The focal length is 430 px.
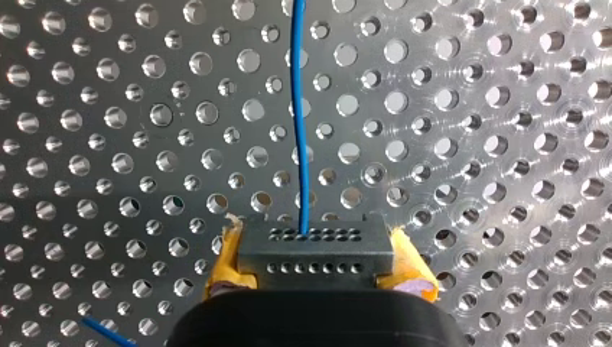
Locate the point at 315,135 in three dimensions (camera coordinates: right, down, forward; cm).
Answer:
(0.3, -2.2, 18.5)

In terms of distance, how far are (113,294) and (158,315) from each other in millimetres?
24

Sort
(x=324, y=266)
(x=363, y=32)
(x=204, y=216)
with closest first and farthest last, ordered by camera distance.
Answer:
(x=324, y=266), (x=363, y=32), (x=204, y=216)

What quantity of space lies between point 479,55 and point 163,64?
12.9 cm

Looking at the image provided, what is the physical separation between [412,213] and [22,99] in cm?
17.7

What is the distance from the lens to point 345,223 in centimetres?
13.4

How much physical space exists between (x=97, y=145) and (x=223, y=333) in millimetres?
143

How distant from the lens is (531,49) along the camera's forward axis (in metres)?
0.172

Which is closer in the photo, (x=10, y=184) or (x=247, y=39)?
(x=247, y=39)

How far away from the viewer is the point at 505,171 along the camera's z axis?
183mm

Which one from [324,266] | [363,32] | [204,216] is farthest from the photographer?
[204,216]

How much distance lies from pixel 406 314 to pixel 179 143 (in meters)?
0.137

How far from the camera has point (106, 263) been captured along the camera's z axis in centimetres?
20.5

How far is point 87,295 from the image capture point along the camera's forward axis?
0.209 m

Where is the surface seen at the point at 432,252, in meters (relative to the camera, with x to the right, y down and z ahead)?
(0.055, 0.030, 0.194)

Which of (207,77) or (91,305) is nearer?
(207,77)

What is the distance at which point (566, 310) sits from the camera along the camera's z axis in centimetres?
19.6

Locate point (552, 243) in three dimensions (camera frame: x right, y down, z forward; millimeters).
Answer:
(106, 25, 189)

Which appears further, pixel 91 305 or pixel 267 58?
pixel 91 305

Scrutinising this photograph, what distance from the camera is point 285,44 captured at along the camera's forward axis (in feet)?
0.580

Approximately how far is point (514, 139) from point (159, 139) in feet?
0.493

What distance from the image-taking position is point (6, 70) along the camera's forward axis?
0.187 metres

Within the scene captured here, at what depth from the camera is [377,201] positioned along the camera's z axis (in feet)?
0.623
